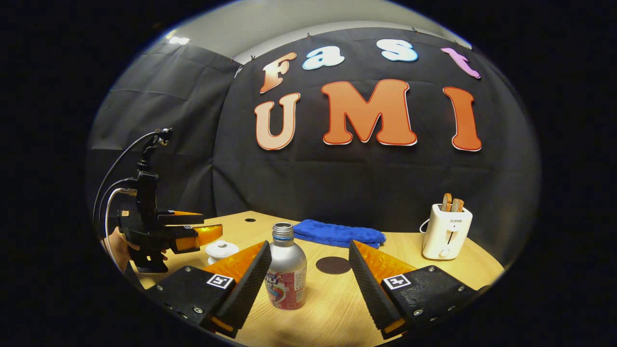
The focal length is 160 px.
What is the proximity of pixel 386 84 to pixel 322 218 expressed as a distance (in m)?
0.702

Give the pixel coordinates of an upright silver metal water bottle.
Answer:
[287,267]

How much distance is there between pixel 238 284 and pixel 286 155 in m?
0.670

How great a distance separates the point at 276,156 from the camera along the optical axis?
0.730 m

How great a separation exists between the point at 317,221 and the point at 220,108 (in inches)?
44.02

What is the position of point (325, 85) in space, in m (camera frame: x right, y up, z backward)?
(0.070, 0.476, -0.589)

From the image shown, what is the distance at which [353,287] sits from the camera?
249mm

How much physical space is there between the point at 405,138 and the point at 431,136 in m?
0.109

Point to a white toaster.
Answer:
(446, 232)

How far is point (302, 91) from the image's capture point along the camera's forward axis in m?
0.647

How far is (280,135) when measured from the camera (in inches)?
28.06

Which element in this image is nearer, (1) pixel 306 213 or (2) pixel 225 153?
(1) pixel 306 213

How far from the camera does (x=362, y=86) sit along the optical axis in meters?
0.513

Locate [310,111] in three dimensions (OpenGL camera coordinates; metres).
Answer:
(0.004, 0.333, -0.632)

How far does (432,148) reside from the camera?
41.4cm

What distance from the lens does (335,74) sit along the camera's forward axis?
22.28 inches

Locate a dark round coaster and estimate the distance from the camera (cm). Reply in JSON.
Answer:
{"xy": [333, 265], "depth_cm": 35.8}

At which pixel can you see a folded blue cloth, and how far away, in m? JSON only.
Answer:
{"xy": [337, 233], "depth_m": 0.535}

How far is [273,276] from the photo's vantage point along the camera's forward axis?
163mm

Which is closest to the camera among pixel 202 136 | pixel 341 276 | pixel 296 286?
pixel 296 286

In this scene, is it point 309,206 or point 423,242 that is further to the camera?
point 309,206
